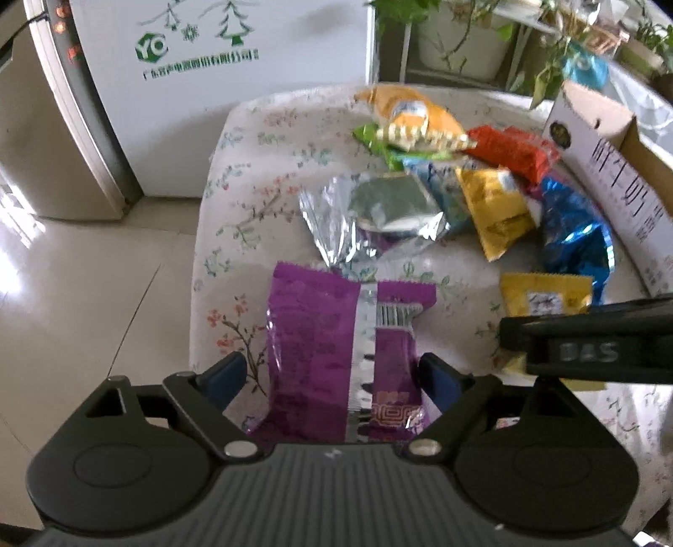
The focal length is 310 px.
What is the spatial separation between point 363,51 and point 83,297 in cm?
69.7

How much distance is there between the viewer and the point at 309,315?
0.141 m

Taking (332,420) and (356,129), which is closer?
(332,420)

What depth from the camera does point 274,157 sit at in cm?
26.5

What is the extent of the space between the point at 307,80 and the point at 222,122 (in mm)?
168

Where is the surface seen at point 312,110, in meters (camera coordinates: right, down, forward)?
(-0.025, -0.204, 0.330)

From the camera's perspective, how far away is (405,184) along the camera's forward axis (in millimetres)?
195

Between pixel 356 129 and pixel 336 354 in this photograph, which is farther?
pixel 356 129

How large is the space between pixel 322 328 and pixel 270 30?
402mm

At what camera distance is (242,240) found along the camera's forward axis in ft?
0.680

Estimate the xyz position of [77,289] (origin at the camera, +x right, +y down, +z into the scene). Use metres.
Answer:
(-0.575, 0.016, 0.530)

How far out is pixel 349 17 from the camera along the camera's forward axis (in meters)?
0.286

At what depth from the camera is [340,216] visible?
0.182m

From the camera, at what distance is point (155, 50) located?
32.8 cm

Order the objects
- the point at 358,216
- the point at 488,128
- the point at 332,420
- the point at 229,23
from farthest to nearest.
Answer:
the point at 229,23, the point at 488,128, the point at 358,216, the point at 332,420

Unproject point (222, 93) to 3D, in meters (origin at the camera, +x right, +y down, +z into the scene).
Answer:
(-0.172, -0.294, 0.400)

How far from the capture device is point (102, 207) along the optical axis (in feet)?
1.894

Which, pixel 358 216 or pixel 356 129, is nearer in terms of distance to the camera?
pixel 358 216

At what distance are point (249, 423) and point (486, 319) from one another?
14.5 cm

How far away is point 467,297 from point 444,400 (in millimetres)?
91

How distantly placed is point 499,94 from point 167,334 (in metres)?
0.687

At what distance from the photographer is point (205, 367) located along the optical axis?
15.9cm

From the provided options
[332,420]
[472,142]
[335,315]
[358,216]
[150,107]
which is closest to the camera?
[332,420]
